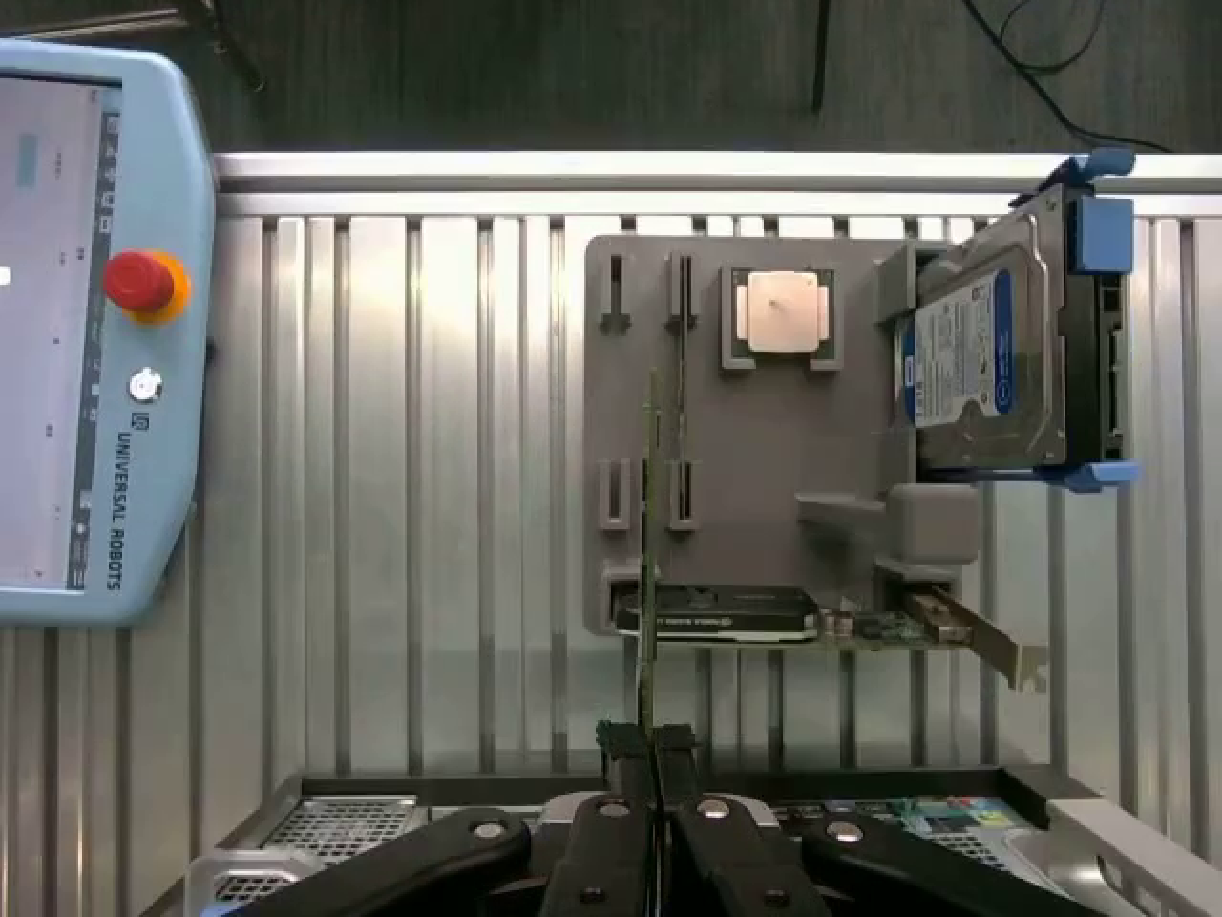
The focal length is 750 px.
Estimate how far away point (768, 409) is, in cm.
41.0
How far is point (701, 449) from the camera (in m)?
0.409
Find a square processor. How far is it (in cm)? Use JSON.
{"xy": [783, 310], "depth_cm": 39.9}
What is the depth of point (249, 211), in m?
0.412
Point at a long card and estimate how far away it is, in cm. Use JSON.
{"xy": [764, 616], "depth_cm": 33.6}
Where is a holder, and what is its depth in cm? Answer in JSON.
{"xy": [764, 478], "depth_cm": 41.0}
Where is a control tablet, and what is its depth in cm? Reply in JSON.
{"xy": [77, 325], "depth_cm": 38.0}
